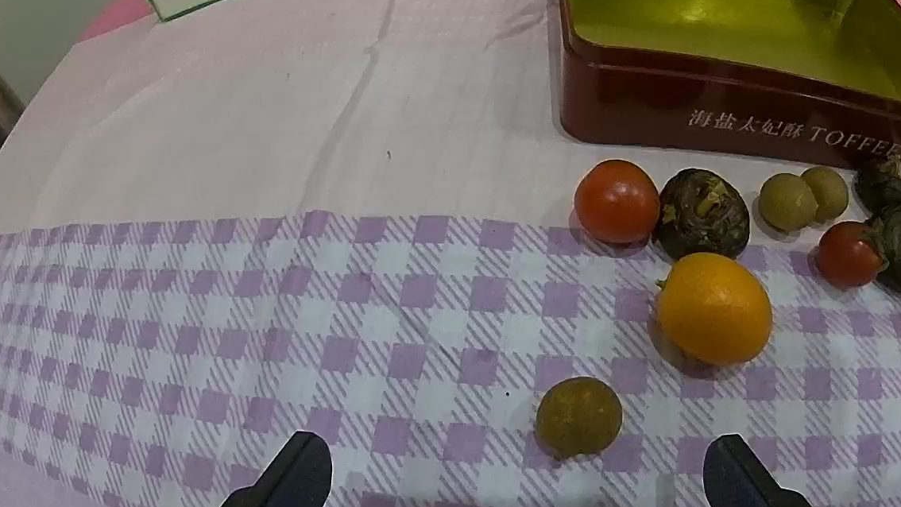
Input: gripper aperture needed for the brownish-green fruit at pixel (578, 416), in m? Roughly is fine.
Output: 0.03 m
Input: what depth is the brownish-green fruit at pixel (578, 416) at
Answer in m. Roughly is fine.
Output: 0.14 m
